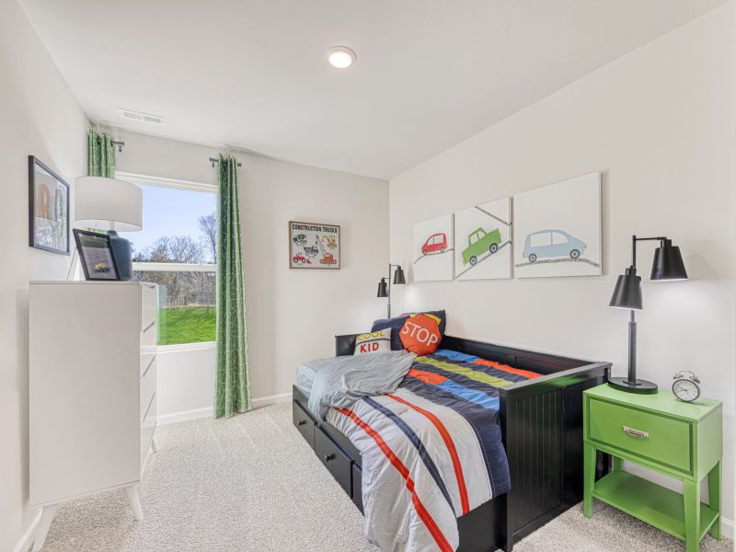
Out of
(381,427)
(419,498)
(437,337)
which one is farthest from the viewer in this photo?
(437,337)

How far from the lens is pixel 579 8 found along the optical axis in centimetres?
166

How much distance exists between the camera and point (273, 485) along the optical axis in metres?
2.07

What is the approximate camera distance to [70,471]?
163 centimetres

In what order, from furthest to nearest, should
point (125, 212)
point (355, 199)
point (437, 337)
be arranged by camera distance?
point (355, 199) > point (437, 337) > point (125, 212)

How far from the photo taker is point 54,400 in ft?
5.28

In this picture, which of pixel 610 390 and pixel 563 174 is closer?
pixel 610 390

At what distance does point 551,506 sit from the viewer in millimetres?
1751

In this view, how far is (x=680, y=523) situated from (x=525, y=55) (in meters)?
2.56

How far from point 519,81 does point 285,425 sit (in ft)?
10.6

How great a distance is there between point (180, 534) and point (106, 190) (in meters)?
1.95

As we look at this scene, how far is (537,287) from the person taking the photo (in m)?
2.49

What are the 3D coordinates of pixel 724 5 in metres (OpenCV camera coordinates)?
(1.75, -1.33, 1.63)

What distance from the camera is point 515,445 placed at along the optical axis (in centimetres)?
160

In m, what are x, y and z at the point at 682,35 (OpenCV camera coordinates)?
(1.68, -1.28, 1.77)

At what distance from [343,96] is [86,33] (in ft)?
4.91

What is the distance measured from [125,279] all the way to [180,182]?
1492mm

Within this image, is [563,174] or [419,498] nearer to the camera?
[419,498]

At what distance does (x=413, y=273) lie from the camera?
3.84m

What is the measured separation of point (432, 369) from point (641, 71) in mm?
2268

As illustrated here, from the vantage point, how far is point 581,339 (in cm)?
221

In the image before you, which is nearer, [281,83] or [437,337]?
[281,83]

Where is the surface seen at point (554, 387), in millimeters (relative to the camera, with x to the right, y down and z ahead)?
(988, 593, 1761)
